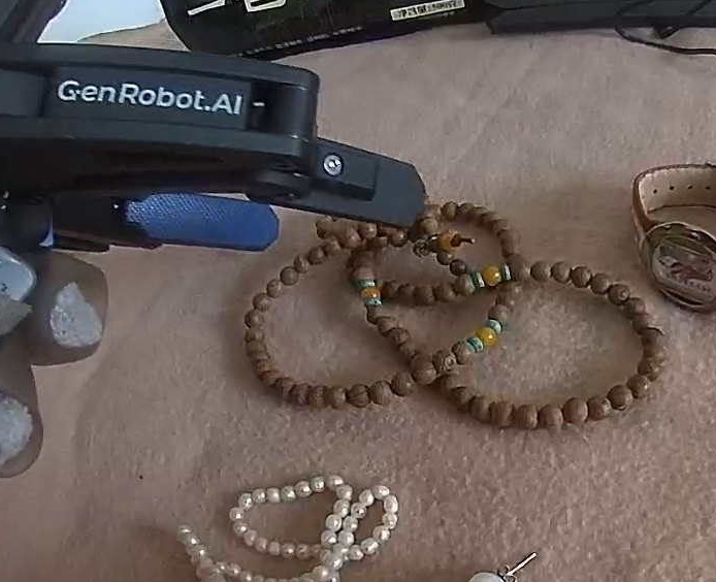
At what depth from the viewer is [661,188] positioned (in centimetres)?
20.3

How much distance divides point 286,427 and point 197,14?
345 millimetres

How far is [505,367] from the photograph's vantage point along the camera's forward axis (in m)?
0.18

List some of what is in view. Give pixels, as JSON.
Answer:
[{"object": "pearl strand", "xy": [329, 556]}]

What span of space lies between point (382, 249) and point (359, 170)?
0.210 feet

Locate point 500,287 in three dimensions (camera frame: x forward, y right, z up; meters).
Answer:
(0.194, 0.044, 0.002)

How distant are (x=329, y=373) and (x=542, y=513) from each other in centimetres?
8.1

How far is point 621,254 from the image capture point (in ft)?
0.65

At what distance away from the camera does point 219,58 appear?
11.6cm

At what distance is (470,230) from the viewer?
0.23 meters

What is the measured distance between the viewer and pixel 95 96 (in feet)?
0.34

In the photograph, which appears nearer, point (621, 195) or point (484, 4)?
point (621, 195)

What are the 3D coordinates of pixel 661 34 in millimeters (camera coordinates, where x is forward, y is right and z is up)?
(322, 164, 160)

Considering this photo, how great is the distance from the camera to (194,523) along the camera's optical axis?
171mm

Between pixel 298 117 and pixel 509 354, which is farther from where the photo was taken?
pixel 509 354

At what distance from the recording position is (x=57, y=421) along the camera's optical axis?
22.4 centimetres

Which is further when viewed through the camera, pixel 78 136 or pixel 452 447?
pixel 452 447

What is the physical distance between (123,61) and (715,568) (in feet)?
0.53
